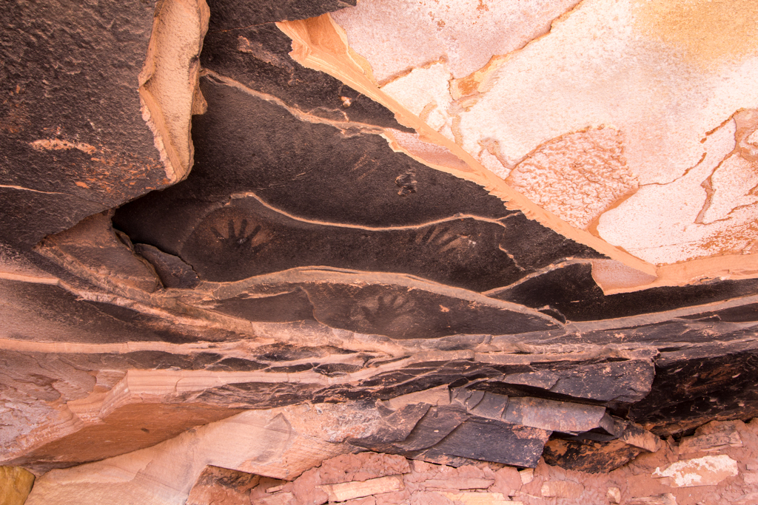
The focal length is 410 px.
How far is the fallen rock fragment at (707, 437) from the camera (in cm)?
231.2
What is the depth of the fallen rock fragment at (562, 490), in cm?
235.2
